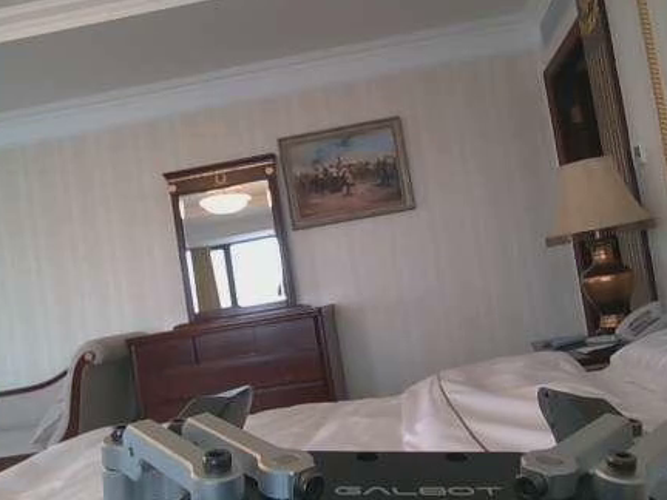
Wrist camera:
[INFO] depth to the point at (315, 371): 325.5 centimeters
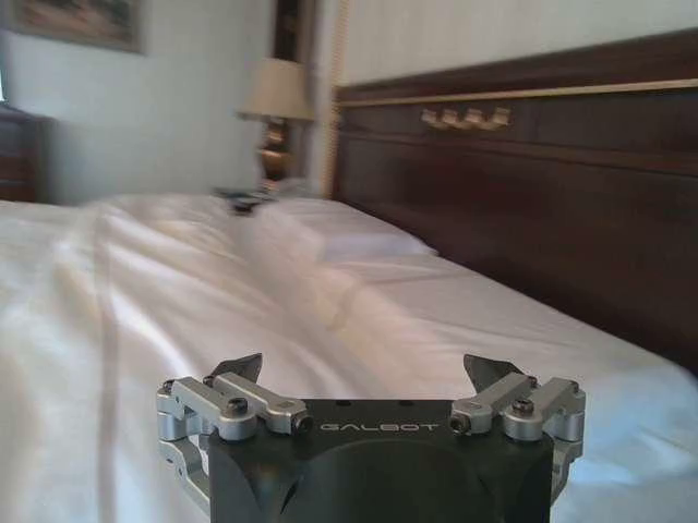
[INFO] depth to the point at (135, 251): 78.2 centimeters
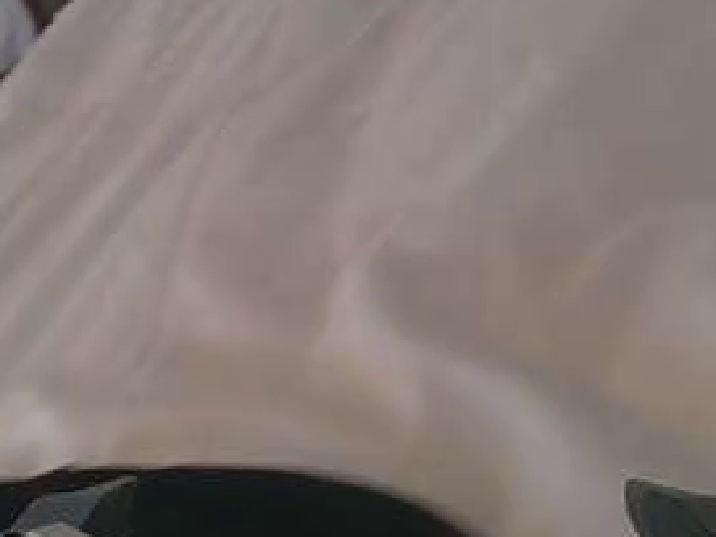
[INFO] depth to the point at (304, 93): 56.0 centimeters
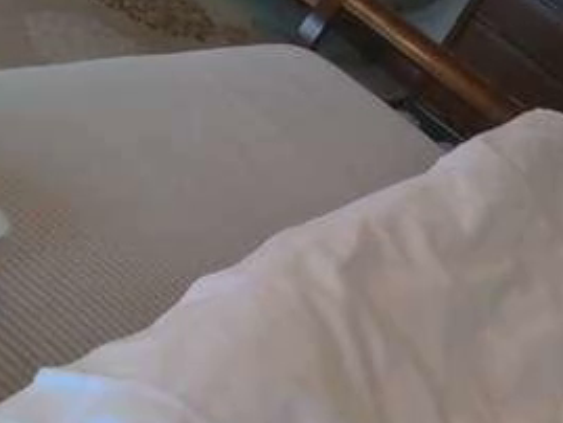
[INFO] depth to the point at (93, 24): 239.0 centimeters
